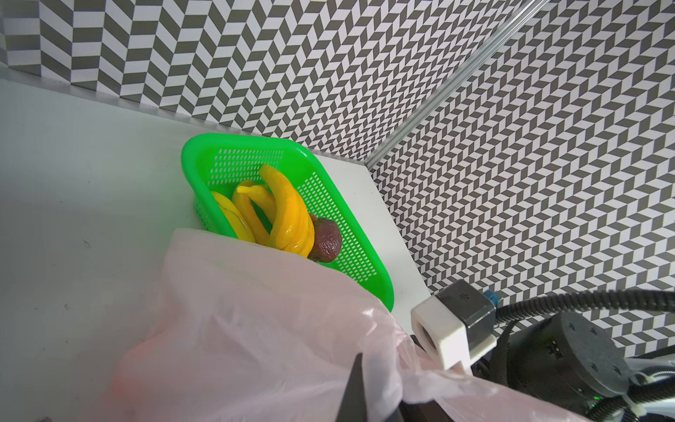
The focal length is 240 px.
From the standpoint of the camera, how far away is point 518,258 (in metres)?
0.712

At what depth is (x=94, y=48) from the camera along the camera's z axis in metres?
0.324

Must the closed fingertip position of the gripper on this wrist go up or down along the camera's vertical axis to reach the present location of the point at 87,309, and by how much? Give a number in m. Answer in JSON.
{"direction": "down", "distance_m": 0.027}

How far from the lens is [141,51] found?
13.75 inches

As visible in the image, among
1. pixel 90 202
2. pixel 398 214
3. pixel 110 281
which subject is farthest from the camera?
pixel 398 214

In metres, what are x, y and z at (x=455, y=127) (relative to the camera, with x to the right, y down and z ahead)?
(0.306, -0.316, 0.773)

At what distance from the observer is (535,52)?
643mm

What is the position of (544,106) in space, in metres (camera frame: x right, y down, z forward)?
(0.497, -0.320, 0.644)

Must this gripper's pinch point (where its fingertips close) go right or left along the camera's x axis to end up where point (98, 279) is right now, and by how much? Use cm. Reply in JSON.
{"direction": "left", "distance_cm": 29.8}

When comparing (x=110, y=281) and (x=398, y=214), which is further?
(x=398, y=214)

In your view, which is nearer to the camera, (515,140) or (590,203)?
(590,203)

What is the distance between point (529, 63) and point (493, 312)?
792mm

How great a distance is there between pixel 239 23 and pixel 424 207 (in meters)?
0.679

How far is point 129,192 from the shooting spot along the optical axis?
12.96 inches

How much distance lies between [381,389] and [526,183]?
0.789 meters

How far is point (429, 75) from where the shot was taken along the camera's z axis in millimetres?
695

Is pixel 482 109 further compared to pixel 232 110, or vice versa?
pixel 482 109

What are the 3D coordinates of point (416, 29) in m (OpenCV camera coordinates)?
(0.125, -0.431, 0.540)

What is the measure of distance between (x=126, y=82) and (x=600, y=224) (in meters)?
1.028

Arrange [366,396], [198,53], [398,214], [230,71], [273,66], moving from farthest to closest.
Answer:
[398,214]
[273,66]
[230,71]
[198,53]
[366,396]

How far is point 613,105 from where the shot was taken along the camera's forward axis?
1.881ft

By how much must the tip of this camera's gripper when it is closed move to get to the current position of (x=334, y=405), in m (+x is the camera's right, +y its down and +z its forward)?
(-0.021, 0.074, 0.084)

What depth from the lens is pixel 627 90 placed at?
55.8 centimetres

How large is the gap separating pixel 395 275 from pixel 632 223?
1.938 ft

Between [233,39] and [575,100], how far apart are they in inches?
31.27

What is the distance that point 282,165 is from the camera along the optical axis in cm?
48.7

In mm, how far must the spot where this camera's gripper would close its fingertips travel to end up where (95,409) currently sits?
304
